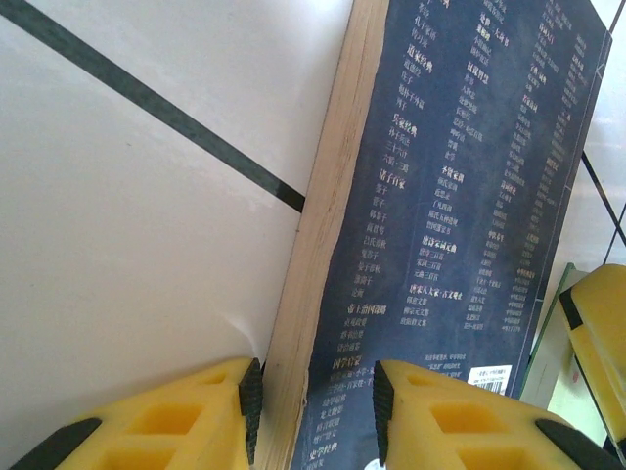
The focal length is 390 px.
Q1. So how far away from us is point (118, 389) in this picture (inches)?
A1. 3.0 inches

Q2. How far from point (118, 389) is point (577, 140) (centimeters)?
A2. 18.3 centimeters

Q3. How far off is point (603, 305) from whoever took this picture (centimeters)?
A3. 15.5 centimeters

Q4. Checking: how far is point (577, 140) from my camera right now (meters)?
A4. 0.158 meters

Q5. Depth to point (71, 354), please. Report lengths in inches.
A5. 2.8 inches

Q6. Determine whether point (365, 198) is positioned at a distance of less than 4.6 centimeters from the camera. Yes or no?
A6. No

